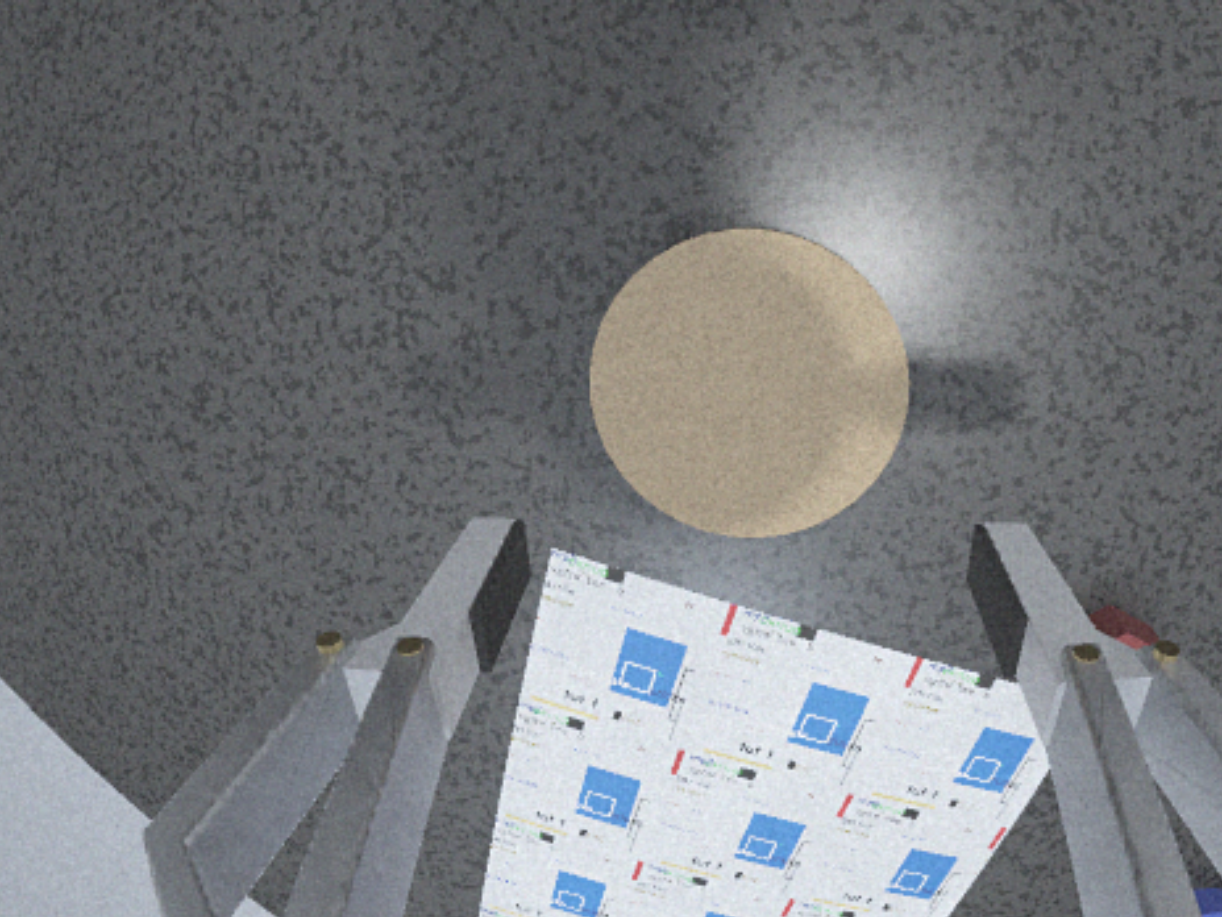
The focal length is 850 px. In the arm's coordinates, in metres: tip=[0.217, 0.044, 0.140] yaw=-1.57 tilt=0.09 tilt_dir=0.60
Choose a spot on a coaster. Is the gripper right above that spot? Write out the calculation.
Coaster: at (749, 383)
Spot straight below the gripper: (765, 415)
Offset right in the image ≈ -0.005 m
Offset up in the image ≈ 0.011 m
Image right, in the arm's axes = (cos(yaw), sin(yaw)) = (cos(-1.57), sin(-1.57)) = (0.001, -1.000)
Image up, in the arm's axes = (-sin(yaw), cos(yaw)) = (1.000, 0.001)
Move = offset right × image right + offset up × image up = -0.005 × (0.001, -1.000) + 0.011 × (1.000, 0.001) = (0.011, 0.005) m
Target = tip + move = (0.217, 0.044) + (0.011, 0.005) = (0.228, 0.049) m
Distance to move = √(0.011² + 0.005²) = 0.012 m
Lined up (within 0.02 m)? 0.012 < 0.02, so yes
